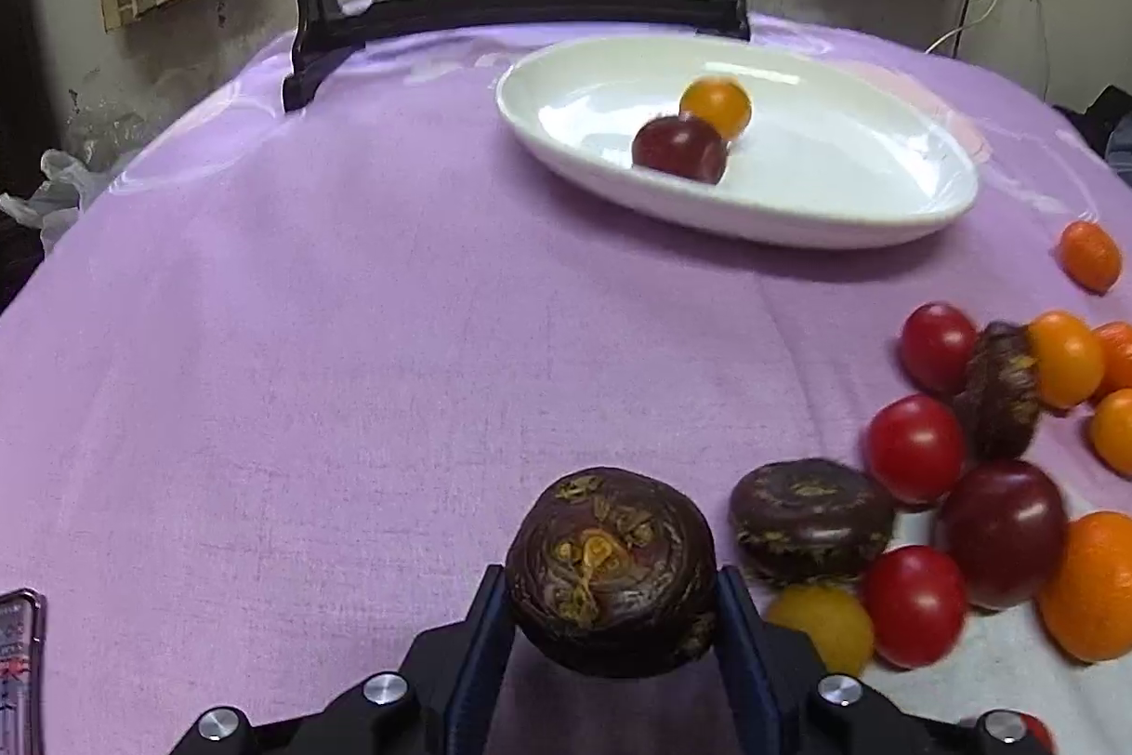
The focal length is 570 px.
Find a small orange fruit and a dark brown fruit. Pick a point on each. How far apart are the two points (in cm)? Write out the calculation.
Small orange fruit: pixel (1081, 611), depth ≈ 10.9 cm
Dark brown fruit: pixel (611, 565), depth ≈ 10.5 cm
Difference in the image plane ≈ 12.8 cm
Depth difference = 10.9 - 10.5 = 0.4 cm
Straight-line distance = sqrt(difference in the image plane^2 + depth difference^2) = sqrt(12.8^2 + 0.4^2) = 12.8 cm
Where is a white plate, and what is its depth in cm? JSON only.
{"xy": [833, 162], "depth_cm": 27.2}
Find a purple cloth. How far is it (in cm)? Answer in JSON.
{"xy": [291, 385], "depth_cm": 16.6}
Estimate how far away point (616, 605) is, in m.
0.102
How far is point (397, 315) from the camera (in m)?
0.187
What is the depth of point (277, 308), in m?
0.187
